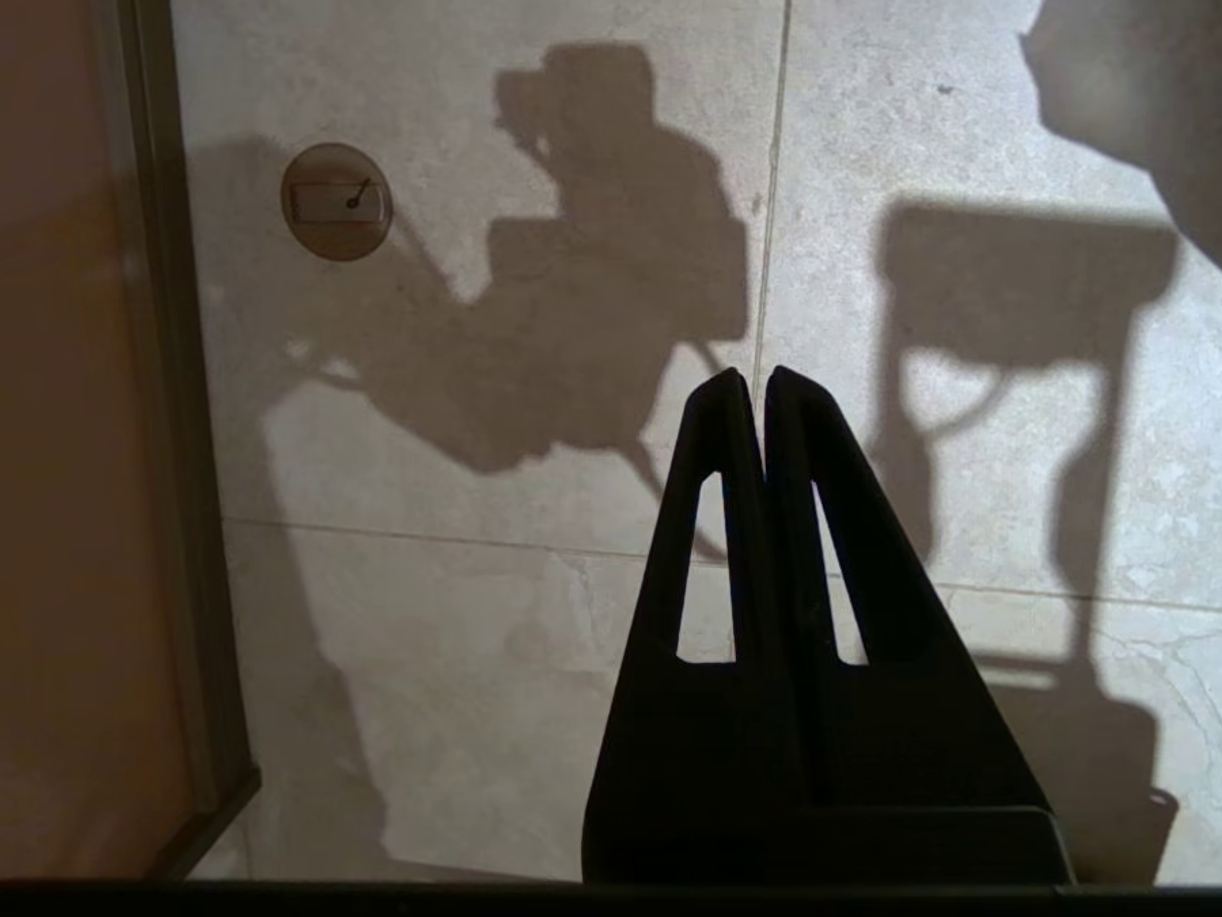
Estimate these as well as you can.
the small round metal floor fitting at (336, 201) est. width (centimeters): 5.7
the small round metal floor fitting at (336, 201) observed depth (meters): 0.454
